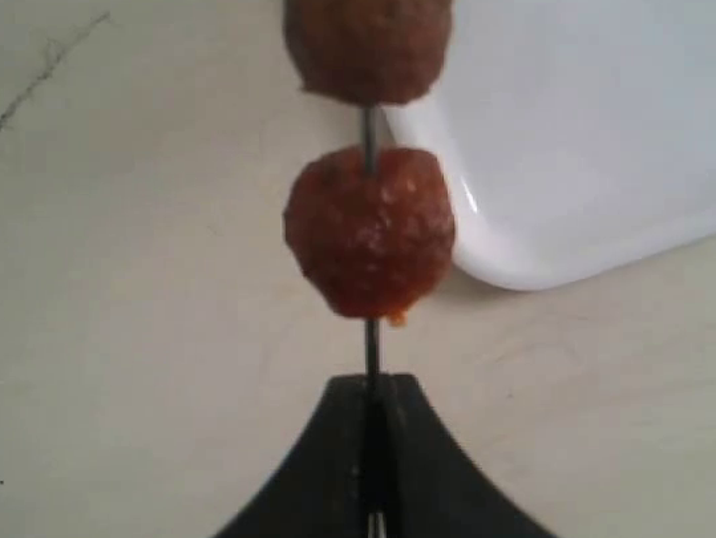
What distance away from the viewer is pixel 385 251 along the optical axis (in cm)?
9.4

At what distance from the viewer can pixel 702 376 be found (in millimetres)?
199

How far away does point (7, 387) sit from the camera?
0.207m

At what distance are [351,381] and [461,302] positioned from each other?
9.7 cm

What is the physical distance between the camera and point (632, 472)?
19.7 centimetres

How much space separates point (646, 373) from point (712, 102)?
0.087 meters

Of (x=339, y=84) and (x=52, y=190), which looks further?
(x=52, y=190)

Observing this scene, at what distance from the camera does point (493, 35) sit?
20.8 cm

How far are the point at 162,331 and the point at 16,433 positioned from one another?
0.177 feet

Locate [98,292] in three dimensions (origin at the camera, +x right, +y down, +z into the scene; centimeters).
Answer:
(-8.1, 0.7, 20.8)

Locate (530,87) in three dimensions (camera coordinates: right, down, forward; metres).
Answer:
(0.055, -0.058, 0.206)

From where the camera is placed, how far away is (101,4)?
0.215 metres

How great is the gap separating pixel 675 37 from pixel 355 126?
0.104m

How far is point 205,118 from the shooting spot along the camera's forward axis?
0.211 metres

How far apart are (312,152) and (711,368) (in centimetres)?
13.9

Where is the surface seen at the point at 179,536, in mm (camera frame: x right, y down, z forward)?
(-53, 80, 201)

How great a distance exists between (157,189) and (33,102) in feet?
0.164

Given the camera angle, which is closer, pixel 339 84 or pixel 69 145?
pixel 339 84

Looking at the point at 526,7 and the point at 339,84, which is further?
the point at 526,7

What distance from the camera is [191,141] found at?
0.690ft

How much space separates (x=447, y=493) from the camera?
0.079 meters
